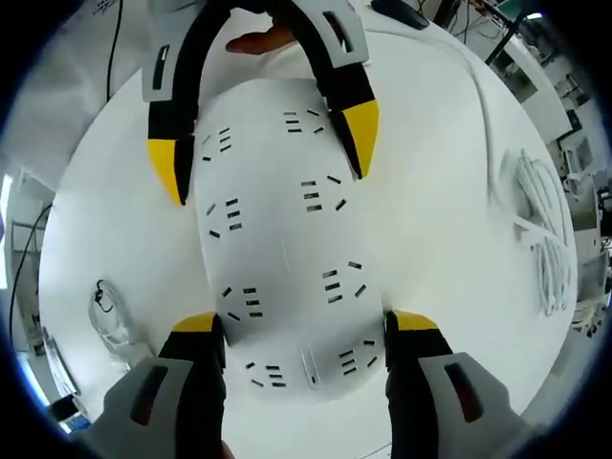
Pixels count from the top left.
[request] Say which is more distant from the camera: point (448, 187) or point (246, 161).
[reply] Depth comparison of point (448, 187) and point (246, 161): the farther is point (448, 187).
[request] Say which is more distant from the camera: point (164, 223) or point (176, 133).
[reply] Depth comparison of point (164, 223) and point (176, 133): the farther is point (164, 223).
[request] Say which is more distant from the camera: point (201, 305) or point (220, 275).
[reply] Depth comparison of point (201, 305) and point (220, 275): the farther is point (201, 305).
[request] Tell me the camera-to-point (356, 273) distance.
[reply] Looking through the camera, point (356, 273) is about 10.0 centimeters away.
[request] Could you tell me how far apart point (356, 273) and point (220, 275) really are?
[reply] Point (356, 273) and point (220, 275) sit about 7.1 centimeters from each other.
